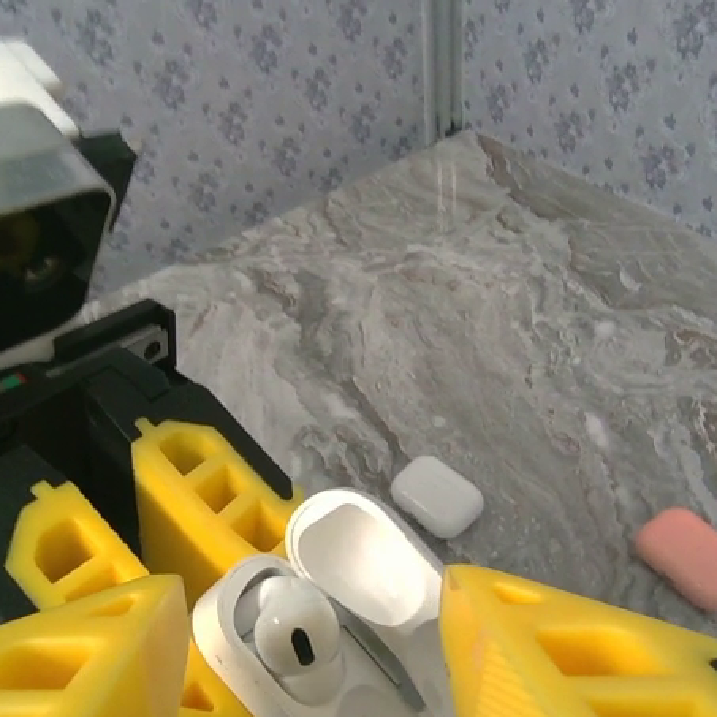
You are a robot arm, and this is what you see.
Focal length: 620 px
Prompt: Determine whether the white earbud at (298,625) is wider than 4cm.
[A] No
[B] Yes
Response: [A]

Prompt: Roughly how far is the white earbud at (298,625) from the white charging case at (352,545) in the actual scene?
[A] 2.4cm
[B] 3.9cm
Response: [A]

